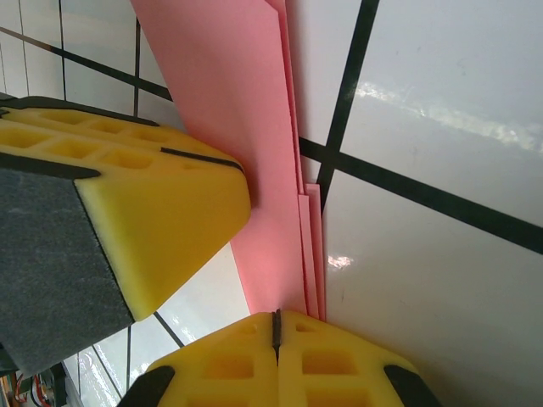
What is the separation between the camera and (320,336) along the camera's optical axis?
74 mm

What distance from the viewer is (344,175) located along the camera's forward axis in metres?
0.07

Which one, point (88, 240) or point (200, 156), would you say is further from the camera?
point (200, 156)

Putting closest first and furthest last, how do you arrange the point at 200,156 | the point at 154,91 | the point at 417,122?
the point at 417,122 < the point at 200,156 < the point at 154,91

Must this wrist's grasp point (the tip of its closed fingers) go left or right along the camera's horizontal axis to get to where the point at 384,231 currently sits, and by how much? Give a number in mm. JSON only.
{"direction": "right", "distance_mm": 21}

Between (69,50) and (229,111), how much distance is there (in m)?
0.15

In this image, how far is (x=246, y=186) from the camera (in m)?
0.09

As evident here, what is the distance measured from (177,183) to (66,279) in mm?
30

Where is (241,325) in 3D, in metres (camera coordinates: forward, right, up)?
(0.081, -0.007, -0.029)

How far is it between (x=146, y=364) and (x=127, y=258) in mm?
136

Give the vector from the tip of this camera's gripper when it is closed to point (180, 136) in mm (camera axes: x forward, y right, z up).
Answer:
(9, -30, 56)

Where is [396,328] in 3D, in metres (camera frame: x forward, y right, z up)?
(0.071, 0.027, -0.026)

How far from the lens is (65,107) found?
4.01 inches

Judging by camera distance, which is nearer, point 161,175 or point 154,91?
point 161,175

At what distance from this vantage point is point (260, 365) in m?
0.06

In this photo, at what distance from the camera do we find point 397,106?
0.06 metres

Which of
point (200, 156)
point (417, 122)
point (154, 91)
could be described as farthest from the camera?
point (154, 91)

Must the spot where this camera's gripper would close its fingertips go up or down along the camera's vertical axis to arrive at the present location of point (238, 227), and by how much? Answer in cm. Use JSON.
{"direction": "up", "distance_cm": 2.9}

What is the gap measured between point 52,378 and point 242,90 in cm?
40.1

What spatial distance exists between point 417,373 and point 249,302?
0.05m

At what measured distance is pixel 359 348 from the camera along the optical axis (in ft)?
0.23

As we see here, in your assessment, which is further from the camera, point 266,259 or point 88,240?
point 266,259

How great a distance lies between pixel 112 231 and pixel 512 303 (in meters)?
0.07

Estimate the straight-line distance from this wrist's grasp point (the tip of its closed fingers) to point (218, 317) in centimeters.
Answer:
3.4

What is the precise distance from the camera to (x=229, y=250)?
0.11 m

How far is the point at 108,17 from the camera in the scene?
14.6 centimetres

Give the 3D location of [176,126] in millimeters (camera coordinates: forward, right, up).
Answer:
(120, -34, 29)
